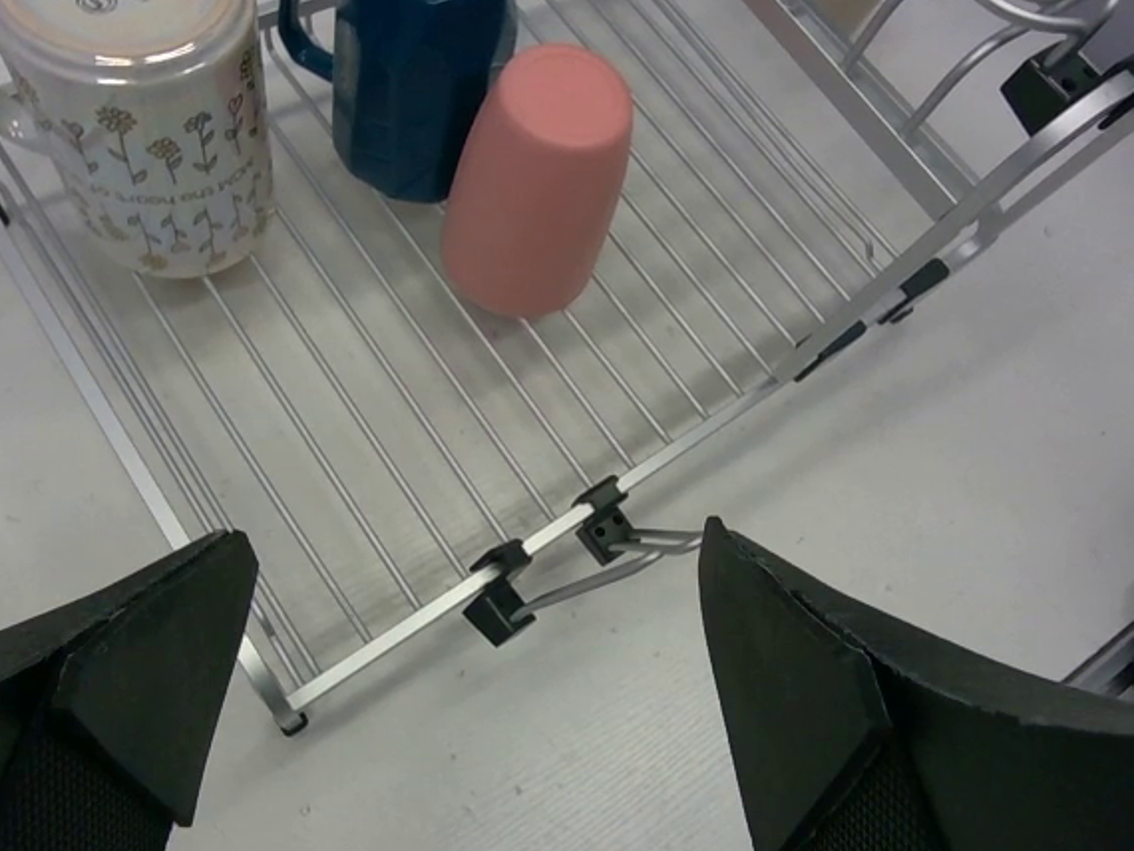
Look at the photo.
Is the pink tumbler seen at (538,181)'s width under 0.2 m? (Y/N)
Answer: Y
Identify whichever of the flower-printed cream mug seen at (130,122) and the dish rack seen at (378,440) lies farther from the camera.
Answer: The dish rack
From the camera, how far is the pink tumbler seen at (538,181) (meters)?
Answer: About 0.295 m
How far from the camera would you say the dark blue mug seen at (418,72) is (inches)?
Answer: About 12.4 in
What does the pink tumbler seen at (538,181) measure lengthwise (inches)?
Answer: About 4.7 in
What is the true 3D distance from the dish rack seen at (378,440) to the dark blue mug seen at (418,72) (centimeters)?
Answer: About 16.8 cm
